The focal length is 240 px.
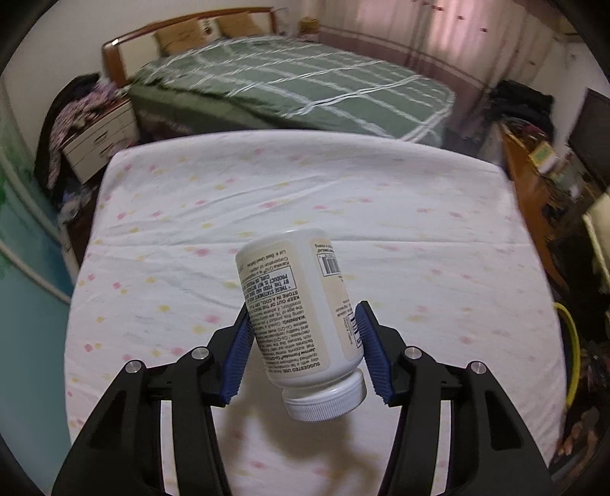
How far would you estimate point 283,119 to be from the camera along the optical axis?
26.64 inches

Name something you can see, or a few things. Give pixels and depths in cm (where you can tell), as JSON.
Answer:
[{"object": "white spotted bed sheet", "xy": [267, 183], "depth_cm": 22.8}, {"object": "white pill bottle", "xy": [297, 305], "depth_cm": 9.1}, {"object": "white nightstand", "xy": [99, 141]}, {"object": "green checked cover", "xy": [290, 88], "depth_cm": 82.5}]

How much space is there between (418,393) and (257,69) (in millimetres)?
1469

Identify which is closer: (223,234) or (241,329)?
(241,329)

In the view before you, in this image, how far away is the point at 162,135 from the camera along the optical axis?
1122 millimetres

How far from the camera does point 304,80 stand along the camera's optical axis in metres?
0.91

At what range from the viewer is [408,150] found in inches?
10.04

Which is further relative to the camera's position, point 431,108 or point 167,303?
point 431,108

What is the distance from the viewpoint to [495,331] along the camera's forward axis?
165 millimetres

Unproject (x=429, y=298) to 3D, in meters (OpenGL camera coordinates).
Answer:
(0.109, -0.041, -0.181)

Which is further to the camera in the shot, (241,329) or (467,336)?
(467,336)

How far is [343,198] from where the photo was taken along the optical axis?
8.99 inches

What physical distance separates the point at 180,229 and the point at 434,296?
0.24 m

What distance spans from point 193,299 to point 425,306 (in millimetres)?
189

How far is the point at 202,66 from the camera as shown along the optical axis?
41.96 inches

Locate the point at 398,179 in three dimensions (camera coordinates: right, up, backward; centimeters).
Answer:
(11.0, 8.4, -24.6)

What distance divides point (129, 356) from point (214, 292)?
0.09m

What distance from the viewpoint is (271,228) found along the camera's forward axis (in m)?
0.20
